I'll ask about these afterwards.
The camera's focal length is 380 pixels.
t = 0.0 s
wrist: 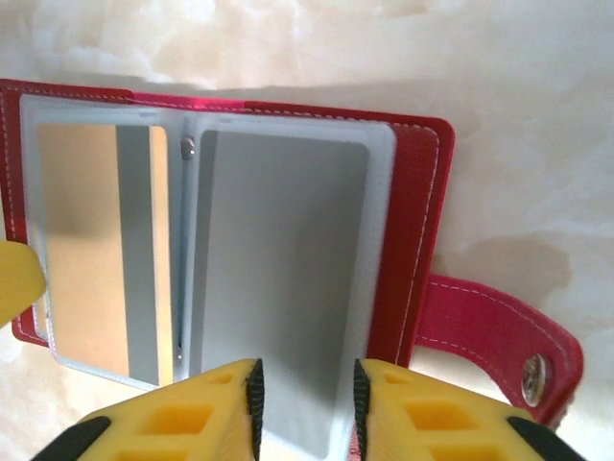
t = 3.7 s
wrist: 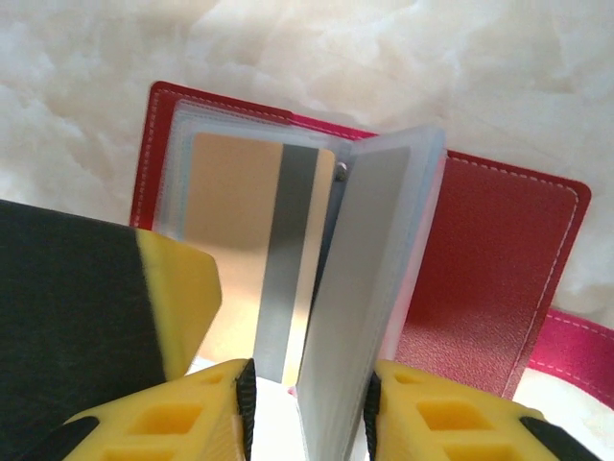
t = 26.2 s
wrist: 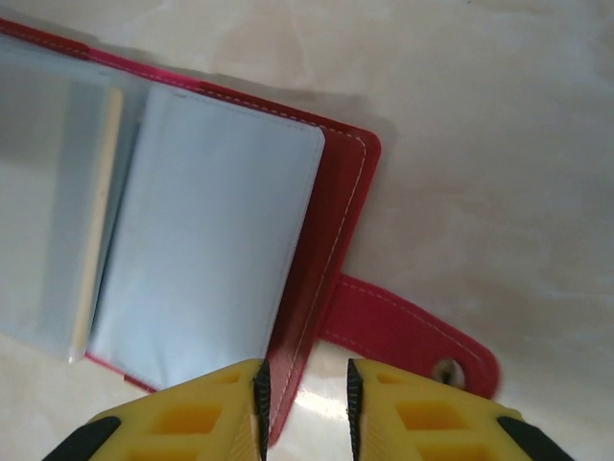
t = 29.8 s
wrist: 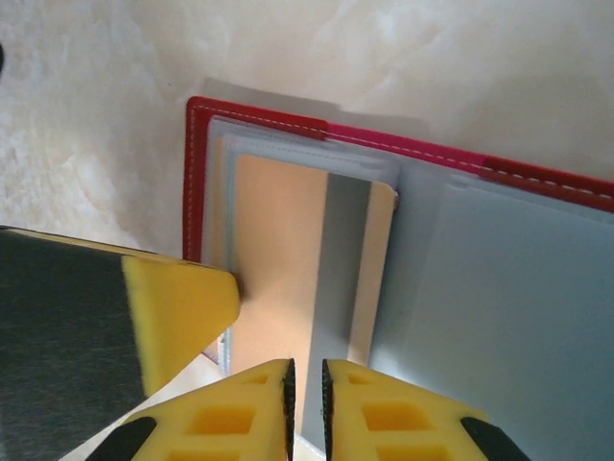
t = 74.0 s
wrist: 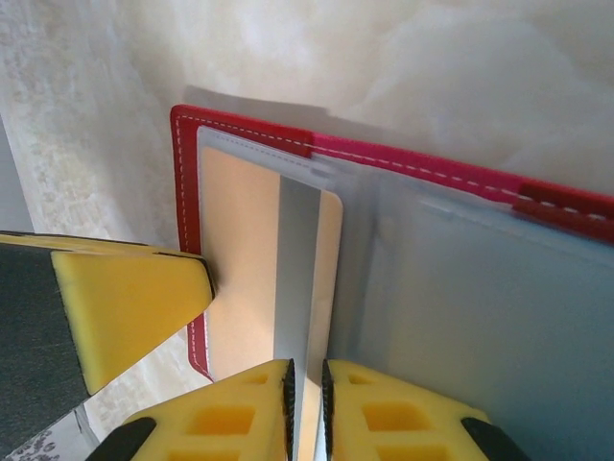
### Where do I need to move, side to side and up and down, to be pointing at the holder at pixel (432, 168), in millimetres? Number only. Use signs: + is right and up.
(22, 53)

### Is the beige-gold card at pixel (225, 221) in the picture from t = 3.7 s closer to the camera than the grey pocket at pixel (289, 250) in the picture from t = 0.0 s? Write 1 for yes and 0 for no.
0

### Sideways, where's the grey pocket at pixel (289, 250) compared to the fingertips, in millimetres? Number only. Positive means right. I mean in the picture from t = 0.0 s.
-5

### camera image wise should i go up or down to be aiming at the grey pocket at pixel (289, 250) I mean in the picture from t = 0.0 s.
up

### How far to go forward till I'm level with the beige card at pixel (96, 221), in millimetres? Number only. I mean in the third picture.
41

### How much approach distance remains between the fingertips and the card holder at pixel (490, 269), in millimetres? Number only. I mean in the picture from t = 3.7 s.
40

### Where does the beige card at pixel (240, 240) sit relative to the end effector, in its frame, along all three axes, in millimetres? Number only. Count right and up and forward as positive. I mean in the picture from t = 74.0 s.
(-20, 24, 29)

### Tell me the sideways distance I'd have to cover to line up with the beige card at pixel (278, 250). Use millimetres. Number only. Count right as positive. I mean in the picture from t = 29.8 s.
-9

